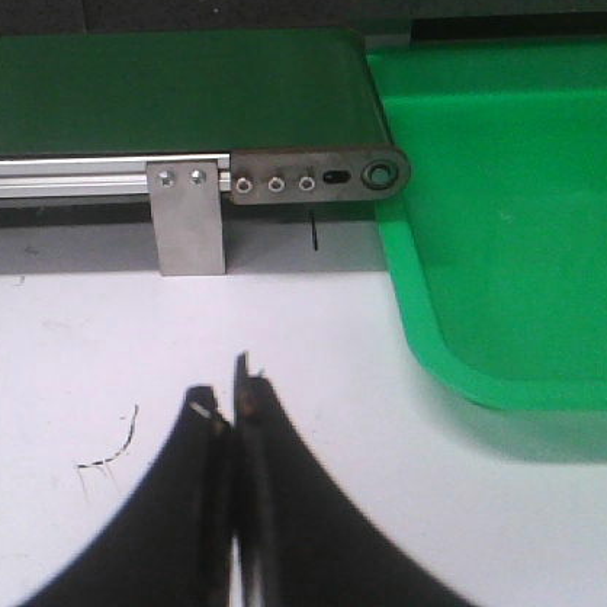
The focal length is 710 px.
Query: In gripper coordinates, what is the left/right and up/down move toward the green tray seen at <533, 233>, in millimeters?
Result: Right by 160 mm, then down by 57 mm.
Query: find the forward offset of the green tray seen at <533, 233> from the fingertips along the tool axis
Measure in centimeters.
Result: 25.6 cm.
